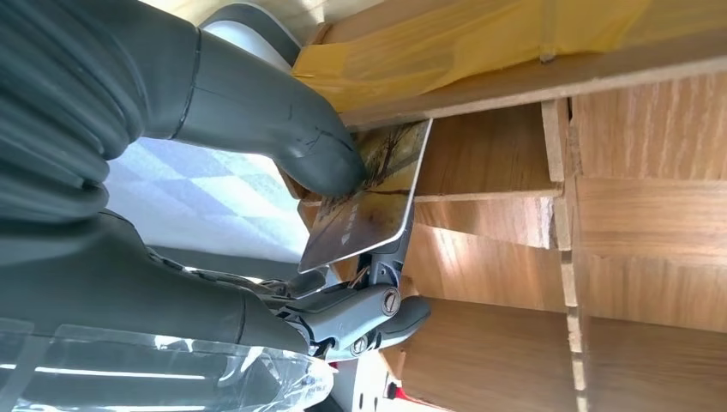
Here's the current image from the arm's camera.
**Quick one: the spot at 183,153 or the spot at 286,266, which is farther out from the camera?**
The spot at 286,266.

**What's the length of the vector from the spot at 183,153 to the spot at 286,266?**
Approx. 1.57 m.

